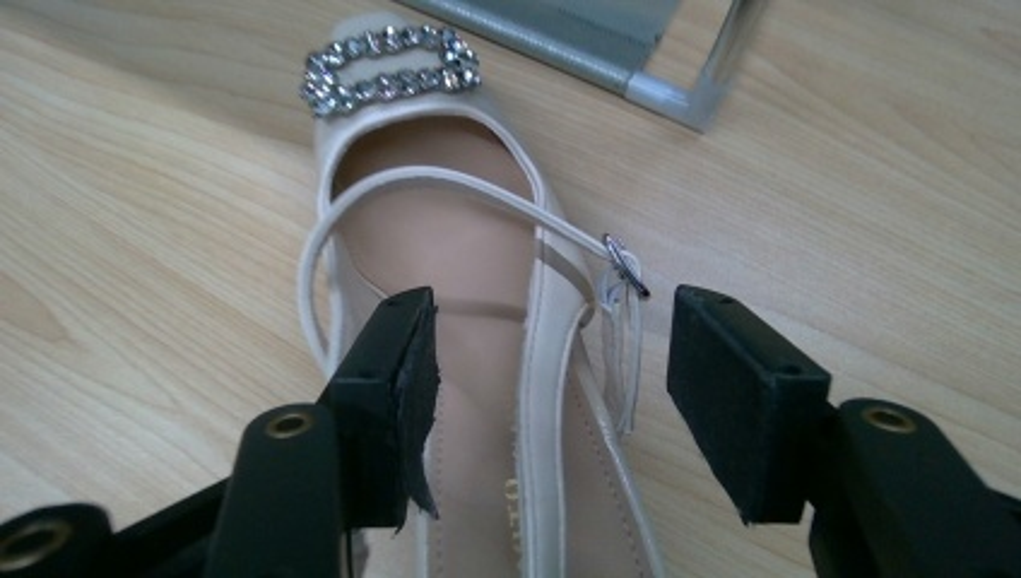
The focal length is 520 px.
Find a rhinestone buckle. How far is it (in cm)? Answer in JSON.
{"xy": [331, 97], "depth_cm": 16.4}
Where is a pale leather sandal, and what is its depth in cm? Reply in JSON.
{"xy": [441, 220], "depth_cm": 18.7}
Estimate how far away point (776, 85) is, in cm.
21.5
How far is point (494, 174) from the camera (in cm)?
18.6
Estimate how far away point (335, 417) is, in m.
0.07
